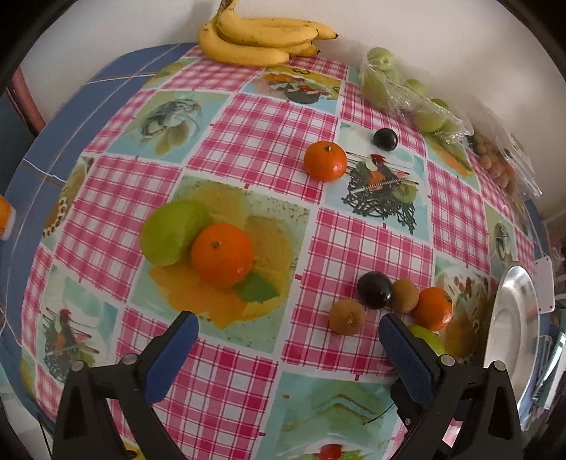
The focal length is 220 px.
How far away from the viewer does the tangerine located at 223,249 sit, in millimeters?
About 122 mm from the camera.
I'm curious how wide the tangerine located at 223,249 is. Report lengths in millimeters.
Something like 39 mm.
